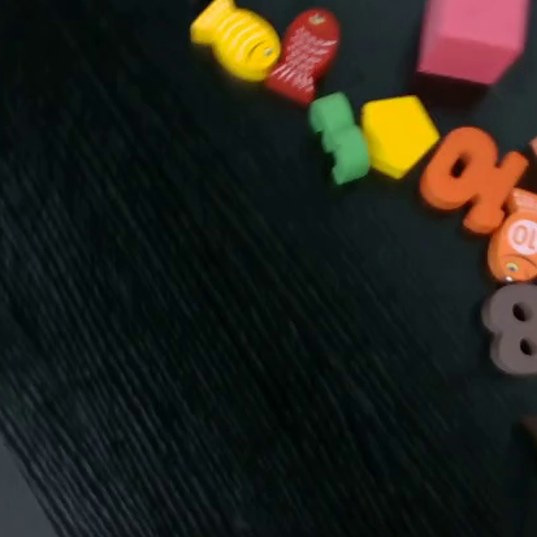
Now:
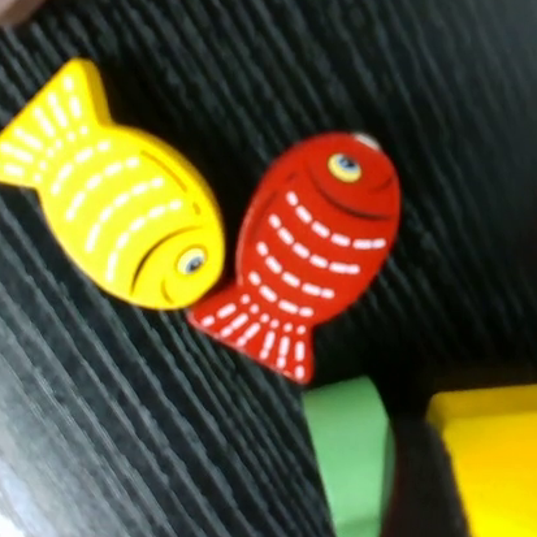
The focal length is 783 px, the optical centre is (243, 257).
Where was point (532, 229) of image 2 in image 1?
[389, 51]
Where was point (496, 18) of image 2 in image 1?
out of view
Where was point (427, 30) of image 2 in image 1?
out of view
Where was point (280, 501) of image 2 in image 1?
on the gripper
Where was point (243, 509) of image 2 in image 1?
on the gripper
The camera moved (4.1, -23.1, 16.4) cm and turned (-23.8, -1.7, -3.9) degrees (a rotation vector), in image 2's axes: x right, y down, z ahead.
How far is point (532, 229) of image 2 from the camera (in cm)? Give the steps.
Same point in image 1: (389, 51)
Lens distortion: small
Without the rotation = (389, 51) rotated by (23.8, 1.7, 3.9) degrees = (481, -354)
Shift in y = -354 - 229 = -583 px
Pixels from centre = -354 - 257 = -611 px
Depth = (focal length * move down - pixels from centre * move ahead) / shift = (783 * (-23.1) - (-611) * 16.4) / (-583) = (-18087.3 - (-10020.4)) / (-583) = -8066.9 / (-583) = 13.8 cm
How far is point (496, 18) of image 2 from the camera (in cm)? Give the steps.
Same point in image 1: out of view, so can't triangulate
Depth by eye: about 13.0 cm
